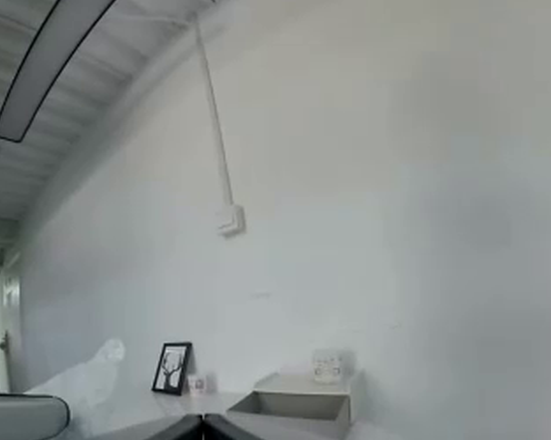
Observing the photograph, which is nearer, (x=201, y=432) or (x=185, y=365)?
(x=201, y=432)

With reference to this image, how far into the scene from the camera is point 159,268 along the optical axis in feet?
3.310

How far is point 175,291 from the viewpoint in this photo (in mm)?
941

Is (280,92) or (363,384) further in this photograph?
(280,92)

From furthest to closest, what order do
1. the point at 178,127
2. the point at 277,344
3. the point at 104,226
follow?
1. the point at 104,226
2. the point at 178,127
3. the point at 277,344

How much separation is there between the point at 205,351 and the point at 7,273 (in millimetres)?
4055

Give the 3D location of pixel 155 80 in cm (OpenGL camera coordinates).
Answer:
(-61.8, 81.7, -136.1)

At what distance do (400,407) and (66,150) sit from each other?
2763mm

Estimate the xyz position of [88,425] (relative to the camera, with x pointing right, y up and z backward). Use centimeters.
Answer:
(-11.3, -12.9, -10.7)

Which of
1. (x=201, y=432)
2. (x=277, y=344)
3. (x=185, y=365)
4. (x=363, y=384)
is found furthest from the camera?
(x=185, y=365)

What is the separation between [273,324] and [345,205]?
38.9 cm

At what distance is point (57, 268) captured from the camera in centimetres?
156.9

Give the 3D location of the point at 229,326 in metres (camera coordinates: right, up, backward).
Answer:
(-0.138, -0.341, -0.800)

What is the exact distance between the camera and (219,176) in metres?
0.966

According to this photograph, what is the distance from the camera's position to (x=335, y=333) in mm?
664

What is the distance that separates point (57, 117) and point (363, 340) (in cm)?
232.0

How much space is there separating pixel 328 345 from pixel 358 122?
61.7cm

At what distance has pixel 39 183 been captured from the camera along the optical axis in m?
2.133

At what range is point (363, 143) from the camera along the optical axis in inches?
29.94

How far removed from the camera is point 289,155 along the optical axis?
0.856 meters

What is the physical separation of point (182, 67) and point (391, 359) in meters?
1.485

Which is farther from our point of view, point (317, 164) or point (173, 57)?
point (173, 57)

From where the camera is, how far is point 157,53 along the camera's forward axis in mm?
1427
